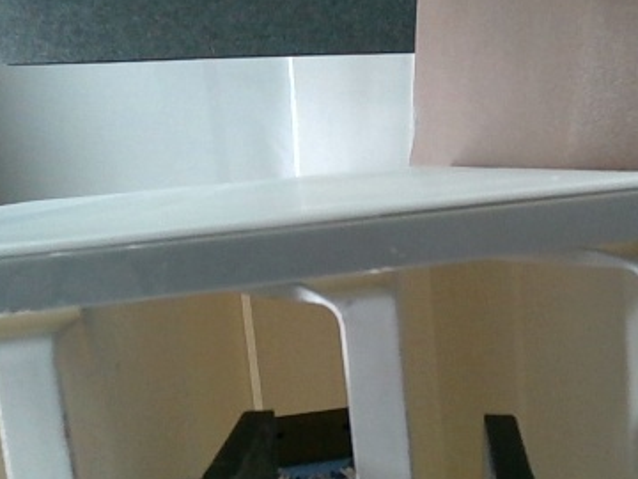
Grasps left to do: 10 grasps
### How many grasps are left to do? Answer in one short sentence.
There are 10 grasps left to do.

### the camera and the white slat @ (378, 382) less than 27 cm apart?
Yes

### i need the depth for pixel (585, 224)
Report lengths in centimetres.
13.1

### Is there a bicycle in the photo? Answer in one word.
No

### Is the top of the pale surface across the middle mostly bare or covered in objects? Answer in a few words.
Mostly bare

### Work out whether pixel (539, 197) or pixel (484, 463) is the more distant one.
pixel (484, 463)

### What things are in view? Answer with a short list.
White ledge with grey edge, white supports, pinkish-brown panel, dark textured surface, black gripper fingers

